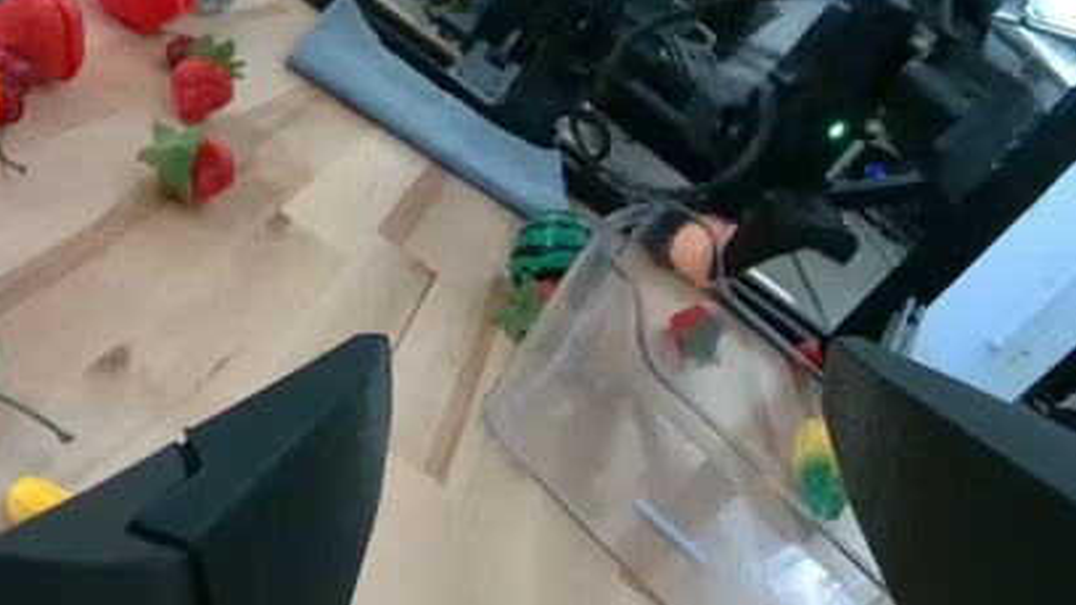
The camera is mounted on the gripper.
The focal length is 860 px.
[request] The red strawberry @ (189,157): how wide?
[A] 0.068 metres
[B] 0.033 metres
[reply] [B]
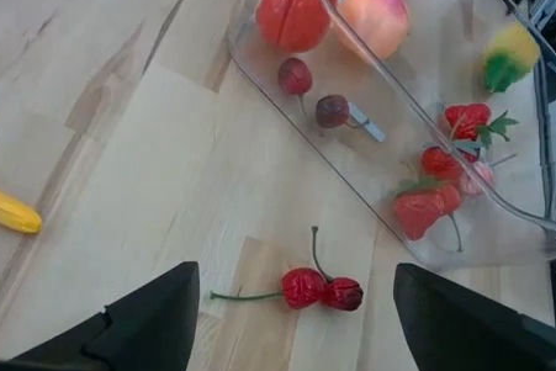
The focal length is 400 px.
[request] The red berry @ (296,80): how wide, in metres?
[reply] 0.022 metres.
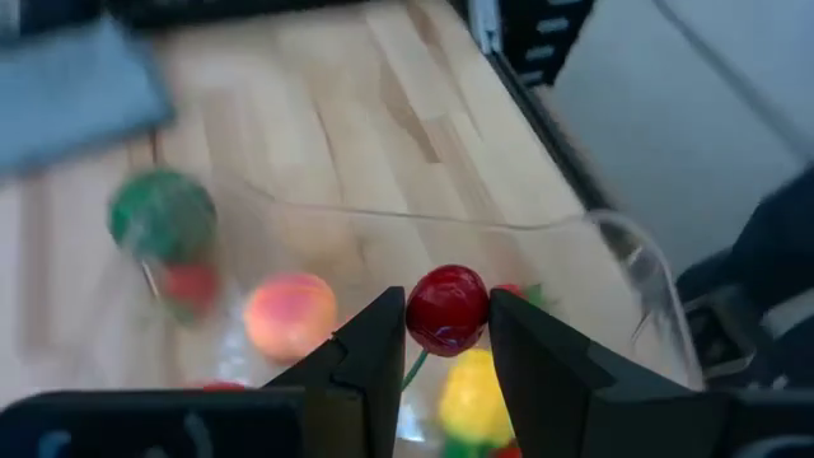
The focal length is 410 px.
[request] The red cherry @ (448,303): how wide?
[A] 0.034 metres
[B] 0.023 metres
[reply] [B]
